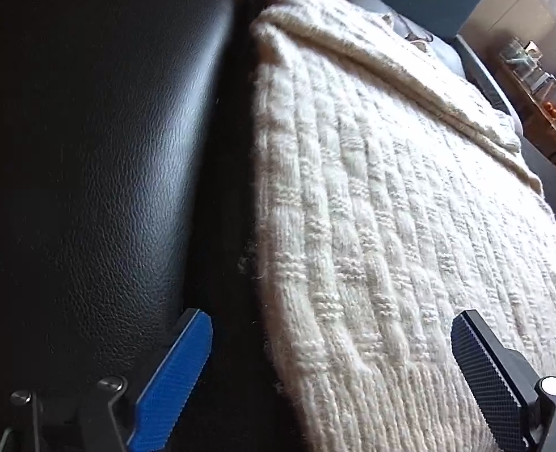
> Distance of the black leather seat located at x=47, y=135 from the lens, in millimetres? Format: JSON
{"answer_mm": 150}
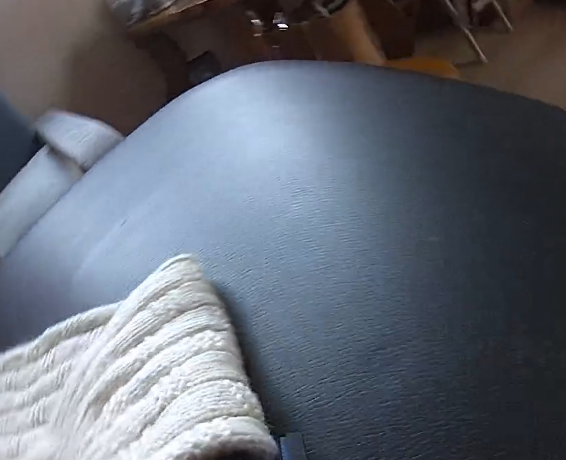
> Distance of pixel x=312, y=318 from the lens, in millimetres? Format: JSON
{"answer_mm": 157}
